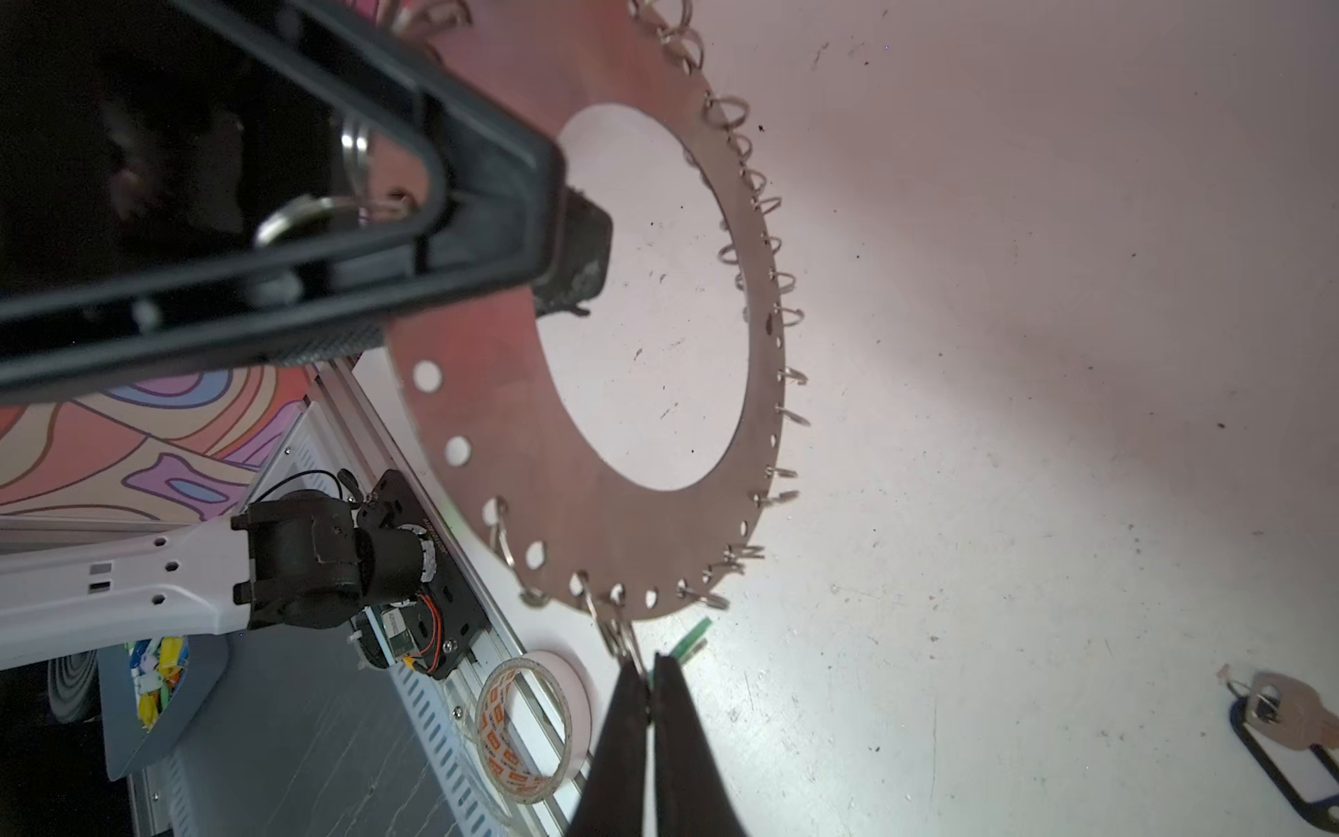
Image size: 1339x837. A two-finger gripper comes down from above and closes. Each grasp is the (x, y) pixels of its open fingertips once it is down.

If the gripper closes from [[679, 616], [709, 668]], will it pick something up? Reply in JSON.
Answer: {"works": true}

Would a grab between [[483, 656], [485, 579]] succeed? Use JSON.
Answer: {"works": false, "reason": "misses"}

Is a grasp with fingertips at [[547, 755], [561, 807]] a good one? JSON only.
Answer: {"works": true}

